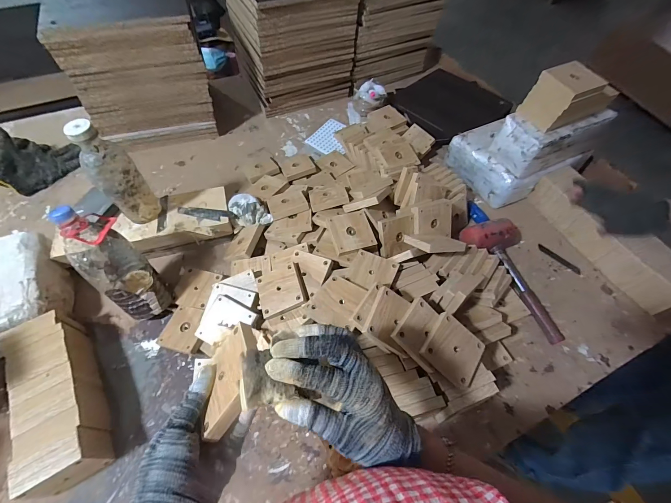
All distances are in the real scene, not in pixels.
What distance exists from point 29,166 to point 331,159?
2.437 ft

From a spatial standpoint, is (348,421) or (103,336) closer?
(348,421)

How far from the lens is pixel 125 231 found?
0.63 metres

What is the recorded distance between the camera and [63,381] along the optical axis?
0.47m

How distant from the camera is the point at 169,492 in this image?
0.803 feet

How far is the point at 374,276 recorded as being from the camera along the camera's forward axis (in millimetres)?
566

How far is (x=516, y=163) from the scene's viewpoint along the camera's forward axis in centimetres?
70.7

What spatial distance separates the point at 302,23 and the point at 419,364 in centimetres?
85.7

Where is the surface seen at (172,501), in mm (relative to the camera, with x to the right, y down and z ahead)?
(-128, 198, 244)

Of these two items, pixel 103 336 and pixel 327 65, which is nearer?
pixel 103 336

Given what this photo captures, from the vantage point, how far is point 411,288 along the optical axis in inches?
22.71

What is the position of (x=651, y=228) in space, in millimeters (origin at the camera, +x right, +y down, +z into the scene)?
(725, -53, 708)

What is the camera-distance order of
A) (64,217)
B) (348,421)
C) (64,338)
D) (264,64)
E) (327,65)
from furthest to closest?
(327,65)
(264,64)
(64,338)
(64,217)
(348,421)

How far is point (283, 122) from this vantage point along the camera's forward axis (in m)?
0.95

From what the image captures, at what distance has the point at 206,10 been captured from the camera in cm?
125.5

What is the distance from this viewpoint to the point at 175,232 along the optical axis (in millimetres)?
643

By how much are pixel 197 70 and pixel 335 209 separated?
480mm

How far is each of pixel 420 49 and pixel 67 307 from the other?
1220 millimetres

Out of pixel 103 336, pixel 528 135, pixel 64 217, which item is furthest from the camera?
pixel 528 135

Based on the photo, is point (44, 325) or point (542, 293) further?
point (542, 293)

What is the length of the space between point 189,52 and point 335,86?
44.7 centimetres

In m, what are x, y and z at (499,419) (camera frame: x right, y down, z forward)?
(0.275, 0.282, 0.516)

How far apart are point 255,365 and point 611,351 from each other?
695 millimetres
